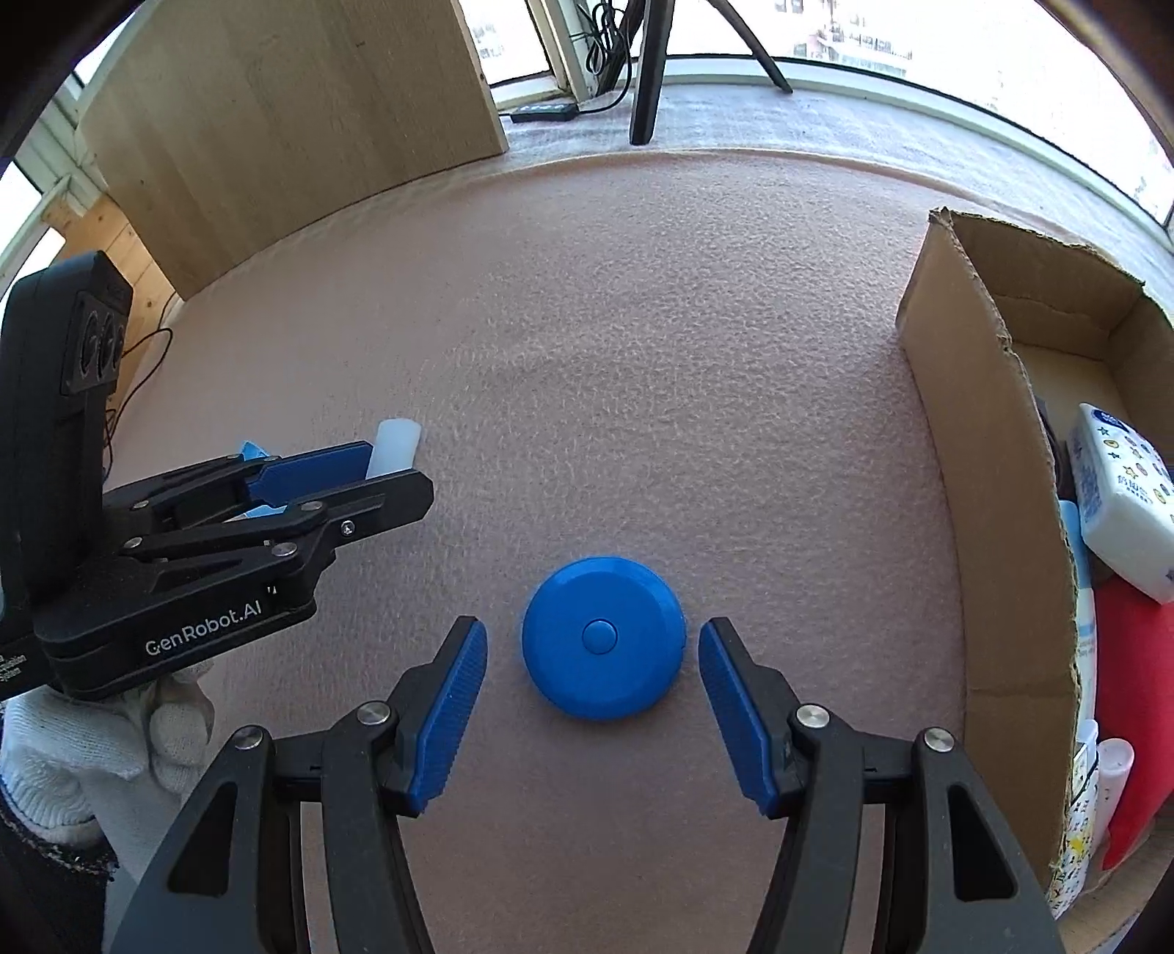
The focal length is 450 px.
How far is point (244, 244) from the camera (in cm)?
34.5
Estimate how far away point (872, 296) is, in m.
0.160
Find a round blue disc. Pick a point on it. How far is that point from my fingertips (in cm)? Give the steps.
Where the fingertips would meet: pixel (593, 634), depth: about 12.9 cm
Round blue disc: pixel (605, 624), depth: about 12.7 cm
Ahead = object depth - fingertip depth = 12.7 - 12.9 = -0.2 cm
Right of the fingertips: about 0.4 cm
Down from the fingertips: about -0.4 cm
Total distance = sqrt(ahead^2 + right^2 + down^2) = sqrt((-0.2)^2 + 0.4^2 + (-0.4)^2) = 0.6 cm
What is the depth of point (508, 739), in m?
0.137
